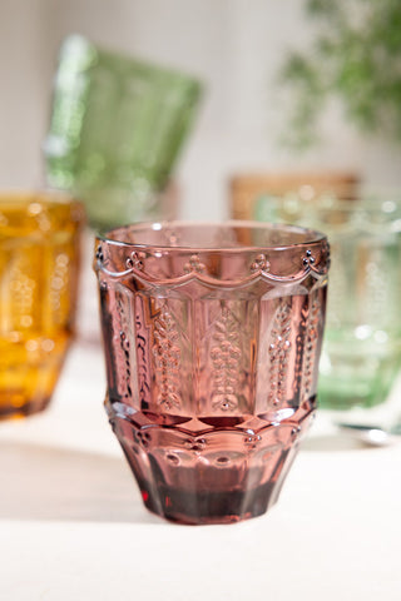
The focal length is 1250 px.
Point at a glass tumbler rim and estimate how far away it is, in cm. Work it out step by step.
Position in the image: (207, 247)
Opposite edges: (97, 234), (325, 237)
Apparent span = √((325 − 97)² + (237 − 234)²) = 228 px
Real span ≈ 7.9 cm
Distance from the camera = focal length × real span / apparent span = 1250 × 7.9 / 228 = 43.3 cm
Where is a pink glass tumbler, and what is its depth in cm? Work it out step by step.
Position in the image: (211, 359)
Opposite edges: (206, 522), (216, 224)
Apparent span = √((216 − 206)² + (522 − 224)²) = 298 px
Real span ≈ 9.7 cm
Distance from the camera = focal length × real span / apparent span = 1250 × 9.7 / 298 = 40.7 cm
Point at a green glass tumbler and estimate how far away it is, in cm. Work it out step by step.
Position in the image: (117, 130)
Opposite edges: (112, 53), (119, 223)
Apparent span = √((119 − 112)² + (223 − 53)²) = 170 px
Real span ≈ 9.4 cm
Distance from the camera = focal length × real span / apparent span = 1250 × 9.4 / 170 = 69.1 cm
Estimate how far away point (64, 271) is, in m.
0.519
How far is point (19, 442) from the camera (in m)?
0.498
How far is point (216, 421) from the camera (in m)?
0.402
